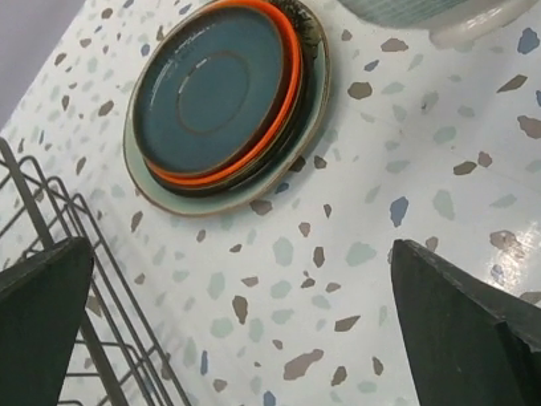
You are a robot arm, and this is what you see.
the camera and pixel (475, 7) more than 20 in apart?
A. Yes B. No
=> B
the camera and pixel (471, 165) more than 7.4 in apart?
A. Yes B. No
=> A
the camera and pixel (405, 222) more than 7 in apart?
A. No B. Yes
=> B
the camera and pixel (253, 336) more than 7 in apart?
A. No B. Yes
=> B
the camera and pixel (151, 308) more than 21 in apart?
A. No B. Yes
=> A
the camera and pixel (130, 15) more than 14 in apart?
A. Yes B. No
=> A
